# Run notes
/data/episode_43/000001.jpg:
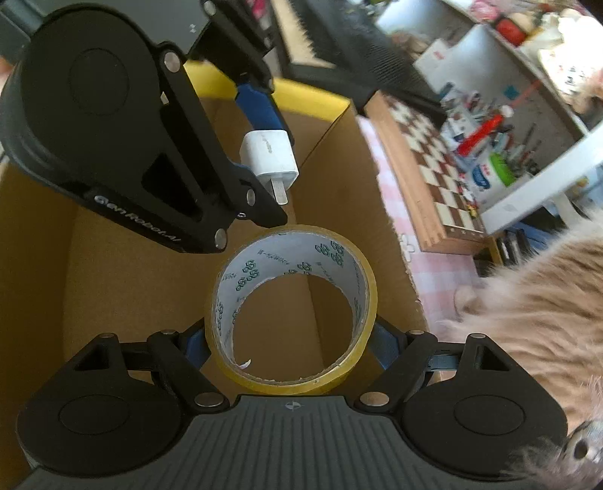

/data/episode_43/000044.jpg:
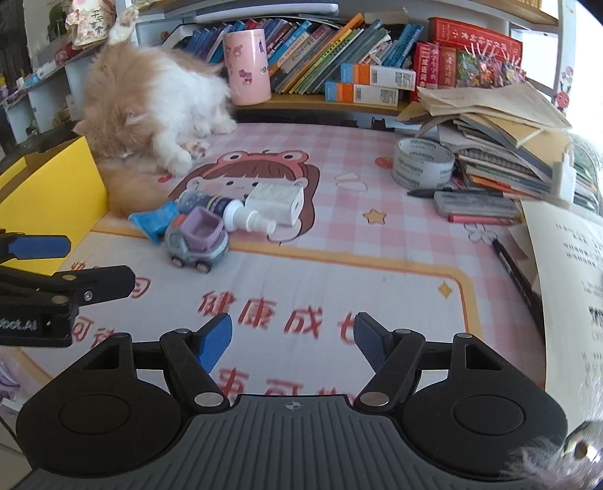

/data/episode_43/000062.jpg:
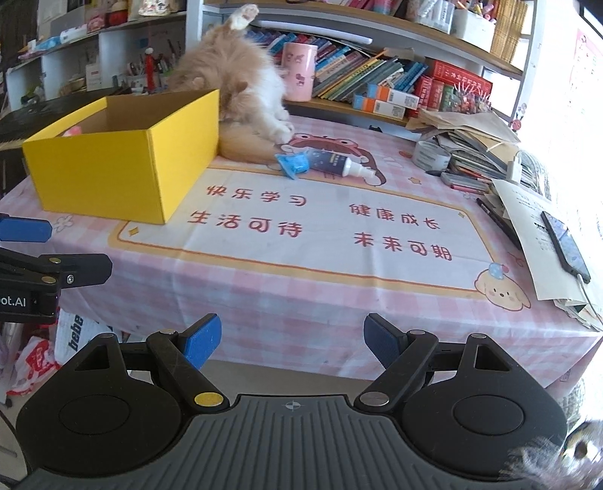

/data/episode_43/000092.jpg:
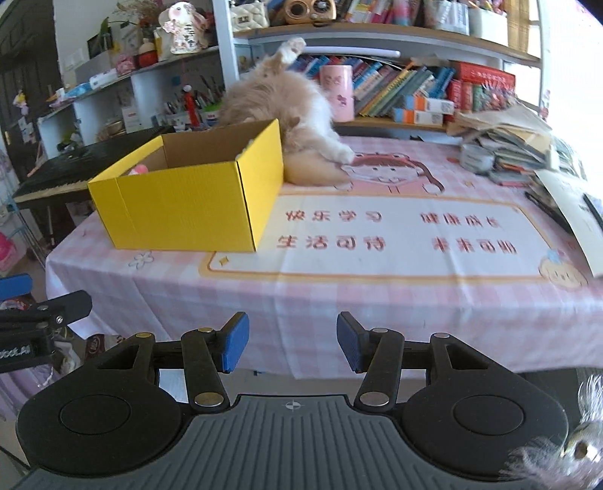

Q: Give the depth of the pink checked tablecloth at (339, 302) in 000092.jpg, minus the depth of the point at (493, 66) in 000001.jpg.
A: -196 mm
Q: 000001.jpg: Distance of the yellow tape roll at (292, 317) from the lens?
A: about 229 mm
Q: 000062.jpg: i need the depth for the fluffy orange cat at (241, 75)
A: about 443 mm
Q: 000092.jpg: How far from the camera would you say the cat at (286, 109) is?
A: about 492 mm
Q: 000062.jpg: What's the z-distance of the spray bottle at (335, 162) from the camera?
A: about 421 mm
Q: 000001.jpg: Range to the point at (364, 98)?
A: about 433 mm
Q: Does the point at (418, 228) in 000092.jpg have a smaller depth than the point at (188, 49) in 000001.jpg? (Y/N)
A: N
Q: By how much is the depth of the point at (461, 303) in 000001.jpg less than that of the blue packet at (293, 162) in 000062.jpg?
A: 87 mm
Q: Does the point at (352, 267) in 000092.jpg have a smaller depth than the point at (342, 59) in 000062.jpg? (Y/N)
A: Y
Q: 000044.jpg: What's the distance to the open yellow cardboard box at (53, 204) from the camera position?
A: about 245 mm
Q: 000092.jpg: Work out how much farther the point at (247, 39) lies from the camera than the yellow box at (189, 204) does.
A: about 359 mm
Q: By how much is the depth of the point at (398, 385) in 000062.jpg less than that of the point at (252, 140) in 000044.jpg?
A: 404 mm
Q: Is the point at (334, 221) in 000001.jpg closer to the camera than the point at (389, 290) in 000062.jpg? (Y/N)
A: Y
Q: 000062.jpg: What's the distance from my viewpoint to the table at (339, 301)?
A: about 255 mm
